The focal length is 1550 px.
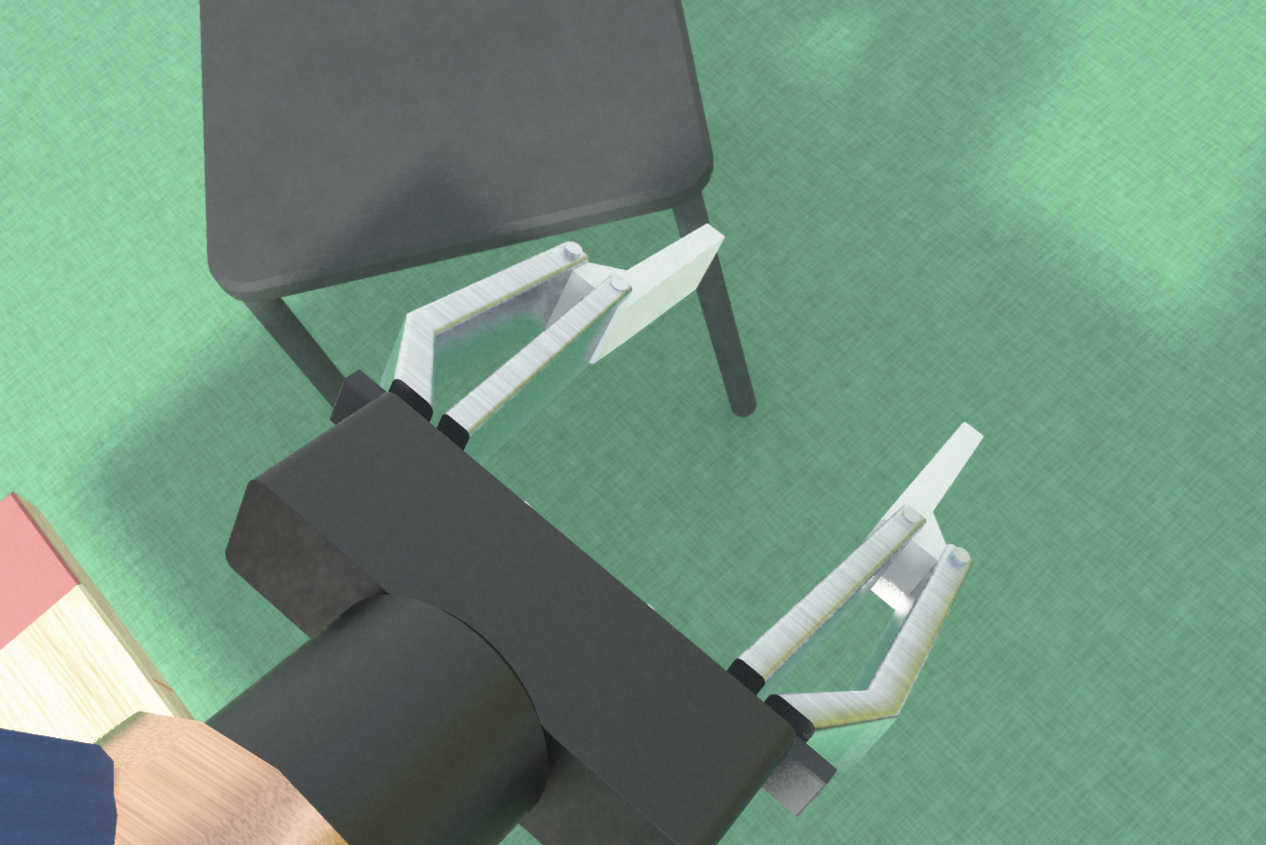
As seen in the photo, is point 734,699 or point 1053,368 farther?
point 1053,368

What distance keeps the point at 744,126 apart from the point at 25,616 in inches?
47.07

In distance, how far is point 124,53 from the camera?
205.4cm

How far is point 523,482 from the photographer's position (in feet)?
5.537

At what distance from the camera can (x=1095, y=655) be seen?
1.500 meters

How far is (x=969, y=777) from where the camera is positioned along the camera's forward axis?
1474 millimetres

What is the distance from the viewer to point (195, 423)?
70.68 inches

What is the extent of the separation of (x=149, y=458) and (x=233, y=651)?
270 mm

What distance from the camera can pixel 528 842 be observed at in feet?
5.003

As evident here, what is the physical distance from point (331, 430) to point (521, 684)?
0.234ft

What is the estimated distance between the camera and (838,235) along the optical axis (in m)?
1.743

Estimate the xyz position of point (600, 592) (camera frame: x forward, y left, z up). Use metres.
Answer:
(0.316, 0.007, -0.035)

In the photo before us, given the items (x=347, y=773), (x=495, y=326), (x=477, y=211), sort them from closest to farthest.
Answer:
1. (x=347, y=773)
2. (x=495, y=326)
3. (x=477, y=211)

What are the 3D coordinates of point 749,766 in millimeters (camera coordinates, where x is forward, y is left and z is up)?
(301, -23, -67)

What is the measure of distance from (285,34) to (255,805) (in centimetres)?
126.8

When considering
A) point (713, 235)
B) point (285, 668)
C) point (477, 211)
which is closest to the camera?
point (285, 668)

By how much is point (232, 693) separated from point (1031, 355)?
921 millimetres

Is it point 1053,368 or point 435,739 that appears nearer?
point 435,739

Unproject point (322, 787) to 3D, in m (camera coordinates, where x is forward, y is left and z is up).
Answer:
(0.250, 0.050, -0.059)

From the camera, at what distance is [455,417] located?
1.101 ft

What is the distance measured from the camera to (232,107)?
1380 mm

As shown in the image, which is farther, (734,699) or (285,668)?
(734,699)
